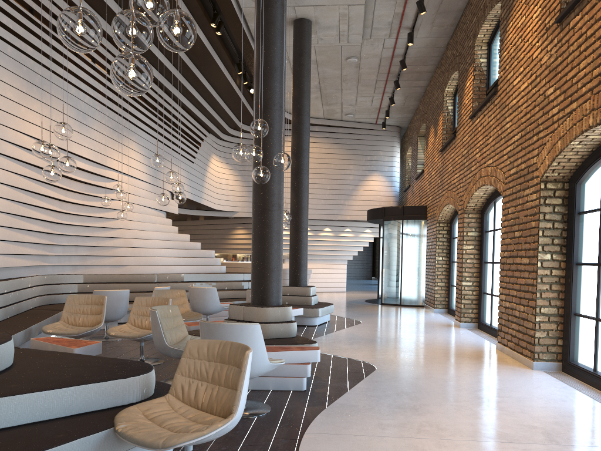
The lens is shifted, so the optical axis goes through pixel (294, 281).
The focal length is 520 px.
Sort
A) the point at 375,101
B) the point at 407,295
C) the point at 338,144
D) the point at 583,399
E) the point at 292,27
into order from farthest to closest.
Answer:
the point at 338,144
the point at 375,101
the point at 407,295
the point at 292,27
the point at 583,399

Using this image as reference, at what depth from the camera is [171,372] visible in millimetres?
5668

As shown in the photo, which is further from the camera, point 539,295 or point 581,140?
point 539,295

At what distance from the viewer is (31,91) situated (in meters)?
7.07

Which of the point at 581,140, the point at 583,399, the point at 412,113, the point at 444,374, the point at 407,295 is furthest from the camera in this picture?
the point at 412,113

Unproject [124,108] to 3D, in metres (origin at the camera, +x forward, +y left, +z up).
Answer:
(10.16, 3.33, 3.39)

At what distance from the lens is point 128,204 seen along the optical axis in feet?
28.3

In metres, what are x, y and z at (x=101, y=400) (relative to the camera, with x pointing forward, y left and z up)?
(2.93, 1.09, -0.68)

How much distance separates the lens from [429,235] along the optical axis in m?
13.6

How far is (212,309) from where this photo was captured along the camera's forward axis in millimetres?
8891

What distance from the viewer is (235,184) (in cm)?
1798

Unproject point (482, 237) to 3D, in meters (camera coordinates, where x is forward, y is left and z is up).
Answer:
(9.62, -3.50, 0.82)

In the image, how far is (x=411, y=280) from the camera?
14.3 m

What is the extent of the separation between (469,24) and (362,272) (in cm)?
2622

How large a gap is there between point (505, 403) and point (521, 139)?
372cm

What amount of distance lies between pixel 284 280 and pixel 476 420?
14471mm

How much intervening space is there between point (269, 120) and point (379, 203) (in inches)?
522

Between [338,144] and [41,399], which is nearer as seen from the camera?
[41,399]

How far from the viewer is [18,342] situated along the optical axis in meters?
5.92

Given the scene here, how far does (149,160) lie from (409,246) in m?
7.18

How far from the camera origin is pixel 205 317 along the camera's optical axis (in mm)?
9832

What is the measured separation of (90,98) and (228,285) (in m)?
4.66

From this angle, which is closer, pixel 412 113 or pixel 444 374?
pixel 444 374
